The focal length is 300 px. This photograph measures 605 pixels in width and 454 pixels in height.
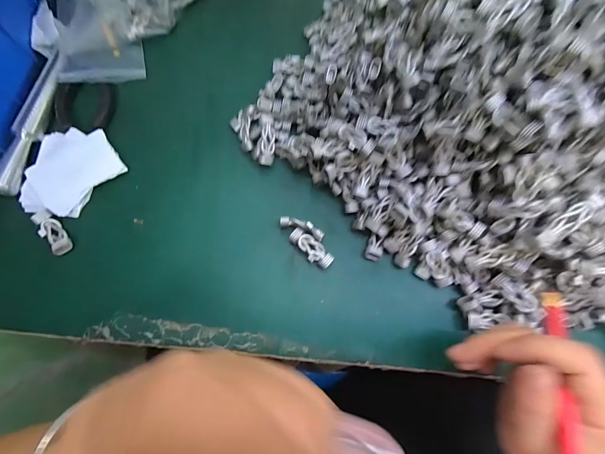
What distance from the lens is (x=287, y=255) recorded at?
0.284 metres

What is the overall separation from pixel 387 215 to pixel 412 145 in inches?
2.64

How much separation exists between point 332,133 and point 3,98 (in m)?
0.312

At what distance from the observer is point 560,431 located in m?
0.160

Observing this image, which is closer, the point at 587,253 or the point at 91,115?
the point at 587,253

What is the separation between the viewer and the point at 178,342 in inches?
10.15

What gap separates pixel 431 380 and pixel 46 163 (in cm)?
55.0

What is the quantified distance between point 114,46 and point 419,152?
1.127 feet

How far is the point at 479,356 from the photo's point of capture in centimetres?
19.5

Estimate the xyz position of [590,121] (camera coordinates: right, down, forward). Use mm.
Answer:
(186, -68, 192)

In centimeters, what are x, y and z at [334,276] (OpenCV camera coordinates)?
(3.0, 4.7, 28.0)

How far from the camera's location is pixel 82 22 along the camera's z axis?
0.322 m

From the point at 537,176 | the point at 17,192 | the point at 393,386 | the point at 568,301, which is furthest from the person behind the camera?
the point at 393,386

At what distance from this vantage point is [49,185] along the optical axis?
284 millimetres

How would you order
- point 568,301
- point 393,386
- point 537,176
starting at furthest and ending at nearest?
point 393,386
point 568,301
point 537,176

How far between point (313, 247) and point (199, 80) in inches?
8.83

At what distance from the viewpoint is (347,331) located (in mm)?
268

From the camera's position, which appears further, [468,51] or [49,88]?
[49,88]

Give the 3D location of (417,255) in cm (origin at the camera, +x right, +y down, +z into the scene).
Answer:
(10.9, 2.7, 28.1)

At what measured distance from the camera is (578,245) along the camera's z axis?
0.234m

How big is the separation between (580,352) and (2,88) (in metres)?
0.492

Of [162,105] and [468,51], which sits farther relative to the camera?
[162,105]

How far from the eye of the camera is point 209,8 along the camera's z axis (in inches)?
14.21
